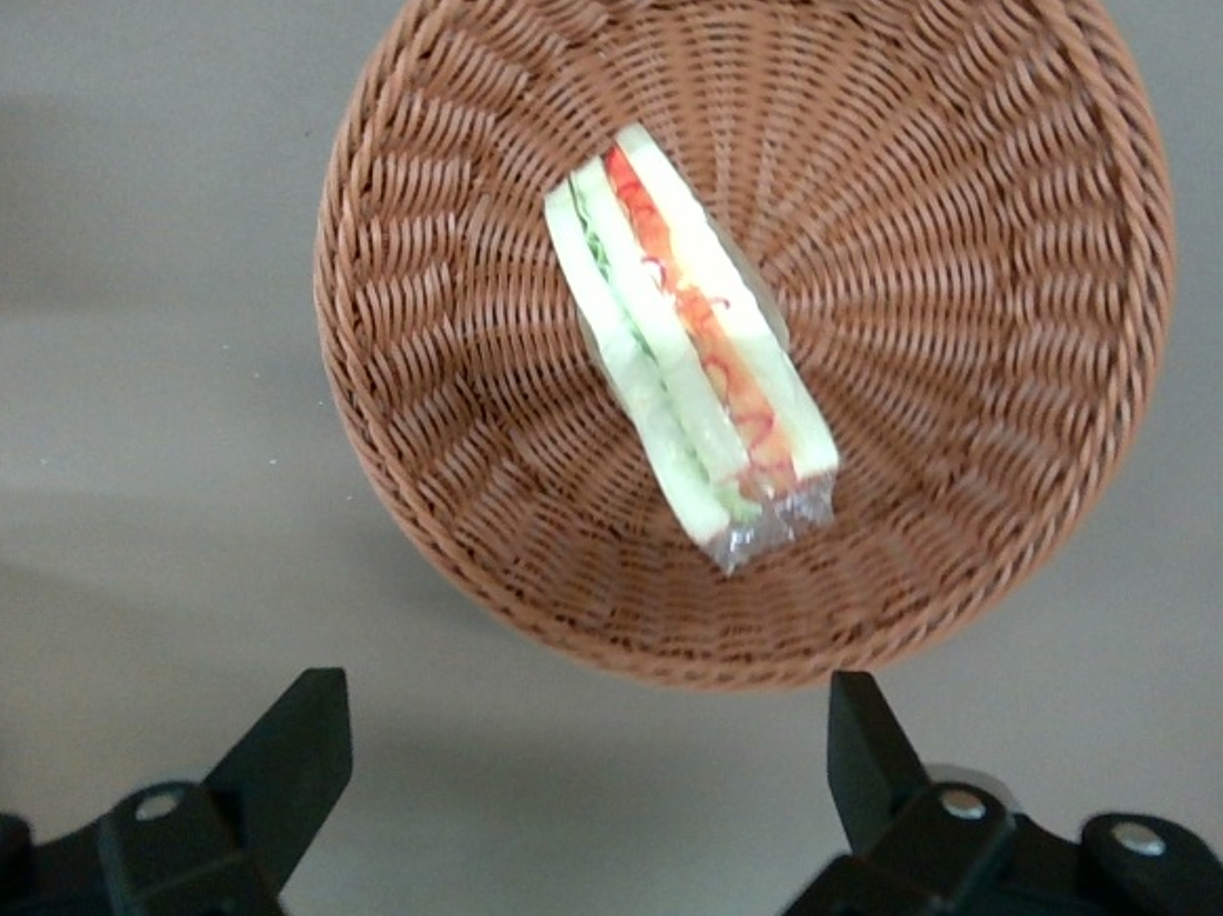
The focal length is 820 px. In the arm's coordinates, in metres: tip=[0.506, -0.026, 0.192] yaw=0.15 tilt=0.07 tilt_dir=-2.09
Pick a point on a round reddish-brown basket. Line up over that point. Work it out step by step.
Round reddish-brown basket: at (891, 93)
Where the gripper would land: (641, 456)
Offset right in the image ~ 0.094 m
Offset up in the image ~ 0.138 m
Image right, in the arm's axes = (cos(yaw), sin(yaw)) = (cos(0.15), sin(0.15)) = (0.989, 0.149)
Image up, in the arm's axes = (-sin(yaw), cos(yaw)) = (-0.149, 0.989)
Move = offset right * image right + offset up * image up = 0.094 * (0.989, 0.149) + 0.138 * (-0.149, 0.989) = (0.072, 0.150) m
Target = tip + move = (0.506, -0.026) + (0.072, 0.150) = (0.578, 0.124) m
Distance to move = sqrt(0.072**2 + 0.150**2) = 0.166 m
Lined up already (within 0.02 m)? 0.166 >= 0.02, so no
